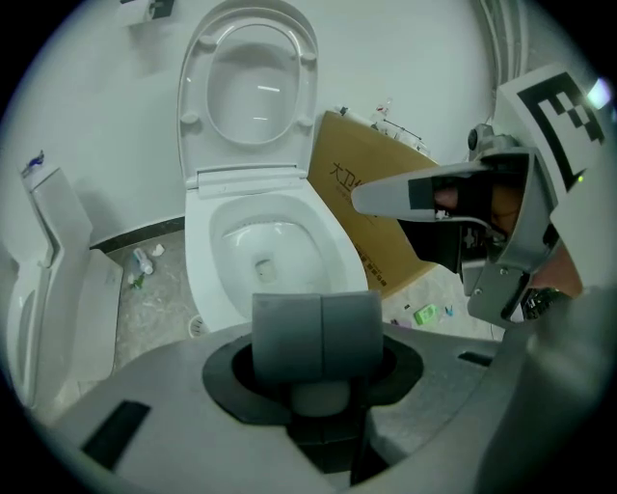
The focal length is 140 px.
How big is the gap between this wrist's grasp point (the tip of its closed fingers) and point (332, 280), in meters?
0.224

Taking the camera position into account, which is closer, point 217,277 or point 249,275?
point 217,277

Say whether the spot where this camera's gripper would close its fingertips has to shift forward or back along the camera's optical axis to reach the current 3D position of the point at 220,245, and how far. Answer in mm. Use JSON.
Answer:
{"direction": "forward", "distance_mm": 226}

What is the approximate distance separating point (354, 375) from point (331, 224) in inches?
13.15

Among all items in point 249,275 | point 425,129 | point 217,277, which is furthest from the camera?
point 425,129

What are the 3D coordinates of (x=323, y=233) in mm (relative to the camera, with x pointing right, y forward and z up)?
(34, 369, 33)

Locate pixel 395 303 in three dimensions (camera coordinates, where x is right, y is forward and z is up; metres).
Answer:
(0.504, 0.754, -0.340)

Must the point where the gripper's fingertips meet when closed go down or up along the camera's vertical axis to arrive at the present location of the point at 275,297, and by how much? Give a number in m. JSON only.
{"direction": "up", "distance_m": 0.028}

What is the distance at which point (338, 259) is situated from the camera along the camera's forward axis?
0.310 m

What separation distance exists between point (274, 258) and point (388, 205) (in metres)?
0.481

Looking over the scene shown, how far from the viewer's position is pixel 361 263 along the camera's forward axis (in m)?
0.303

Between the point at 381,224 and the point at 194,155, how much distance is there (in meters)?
0.635

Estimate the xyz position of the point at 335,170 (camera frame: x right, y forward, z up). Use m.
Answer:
(0.124, 0.645, 0.362)

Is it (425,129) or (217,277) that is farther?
(425,129)

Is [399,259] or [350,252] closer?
[350,252]

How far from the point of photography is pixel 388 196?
0.095m

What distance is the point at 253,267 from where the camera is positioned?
509mm

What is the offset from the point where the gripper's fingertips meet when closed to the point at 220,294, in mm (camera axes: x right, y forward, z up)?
(-148, 90, -23)

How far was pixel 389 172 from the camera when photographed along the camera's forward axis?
1.412 feet

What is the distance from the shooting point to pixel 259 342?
0.063 meters

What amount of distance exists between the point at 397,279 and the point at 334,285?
355mm

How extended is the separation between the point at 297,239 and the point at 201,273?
12.50 inches

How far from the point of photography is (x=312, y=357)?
0.061 metres

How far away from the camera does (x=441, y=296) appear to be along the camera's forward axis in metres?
0.856

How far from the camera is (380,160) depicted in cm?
44.7

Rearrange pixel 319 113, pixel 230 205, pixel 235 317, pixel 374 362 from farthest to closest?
pixel 319 113
pixel 230 205
pixel 235 317
pixel 374 362

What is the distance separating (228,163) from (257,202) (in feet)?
0.458
